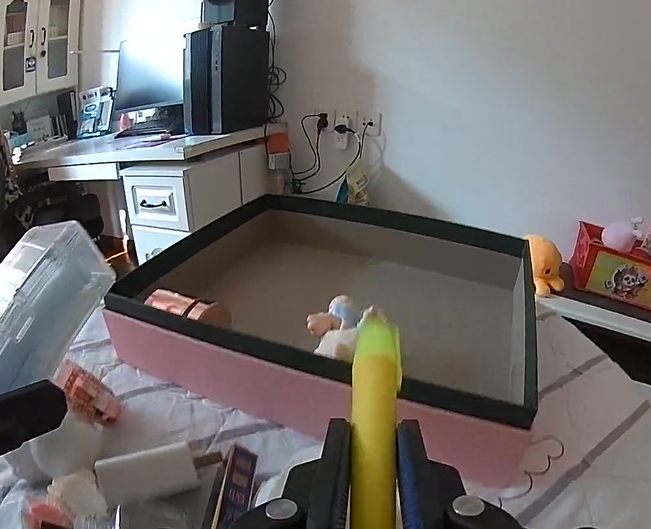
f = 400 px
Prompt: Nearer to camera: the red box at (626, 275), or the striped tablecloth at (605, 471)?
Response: The striped tablecloth

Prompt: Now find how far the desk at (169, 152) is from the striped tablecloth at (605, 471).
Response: 117.8 cm

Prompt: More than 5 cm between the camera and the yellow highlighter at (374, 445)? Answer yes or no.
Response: Yes

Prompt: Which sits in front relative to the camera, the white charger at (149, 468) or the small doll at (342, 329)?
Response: The white charger

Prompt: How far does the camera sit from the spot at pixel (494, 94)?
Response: 112.5 cm

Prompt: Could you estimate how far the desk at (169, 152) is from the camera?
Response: 106.9 cm

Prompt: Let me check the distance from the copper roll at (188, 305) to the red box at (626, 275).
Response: 118.5 cm

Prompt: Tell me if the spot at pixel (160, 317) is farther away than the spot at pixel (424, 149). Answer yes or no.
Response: No

